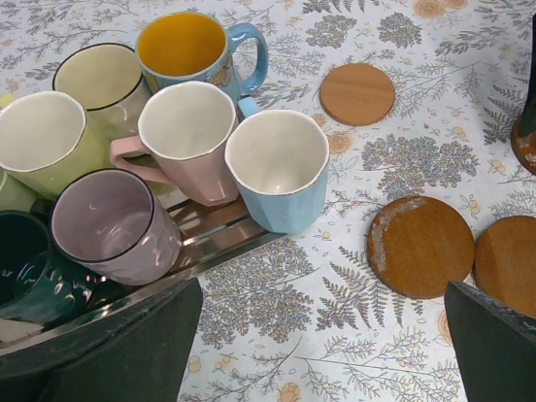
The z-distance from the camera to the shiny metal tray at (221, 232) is 17.2 inches.
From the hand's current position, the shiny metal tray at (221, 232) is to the left.
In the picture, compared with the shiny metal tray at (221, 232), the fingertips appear lower.
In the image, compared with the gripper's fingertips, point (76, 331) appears lower.
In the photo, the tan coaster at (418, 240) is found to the right of the gripper.
